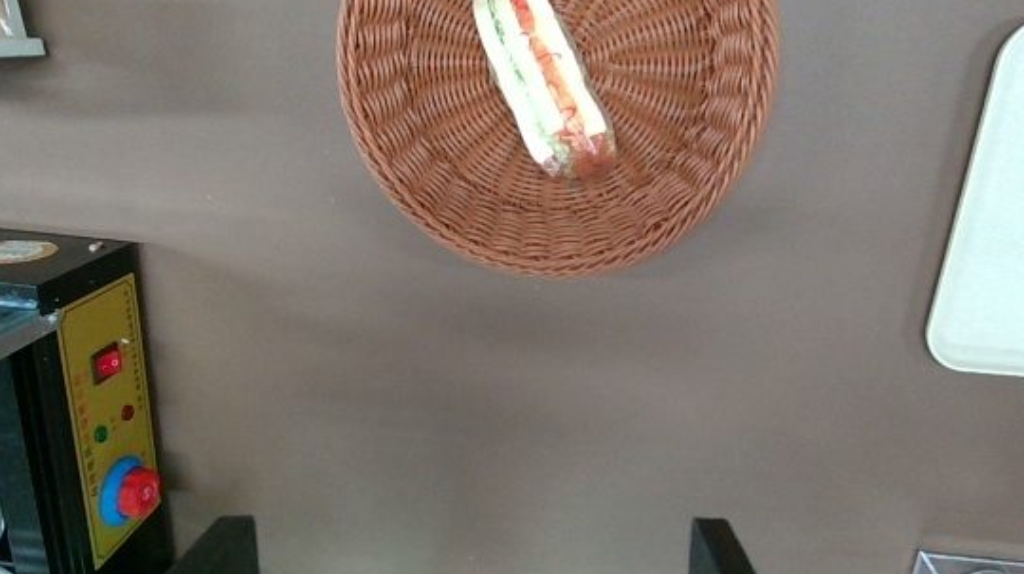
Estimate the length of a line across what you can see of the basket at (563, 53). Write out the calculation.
Actual size ≈ 29.2 cm
Endpoints: (338, 53), (776, 53)
Size in pixels = 776 - 338 = 438 px
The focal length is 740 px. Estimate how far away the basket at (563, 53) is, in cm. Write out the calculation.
Depth = focal length × actual size / size in pixels = 740 × 29.2 / 438 = 49.3 cm
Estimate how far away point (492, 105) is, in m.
0.55
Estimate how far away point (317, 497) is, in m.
0.69
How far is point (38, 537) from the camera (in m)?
0.56
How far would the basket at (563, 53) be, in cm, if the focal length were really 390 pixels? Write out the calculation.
Depth = focal length × actual size / size in pixels = 390 × 29.2 / 438 = 26.0 cm
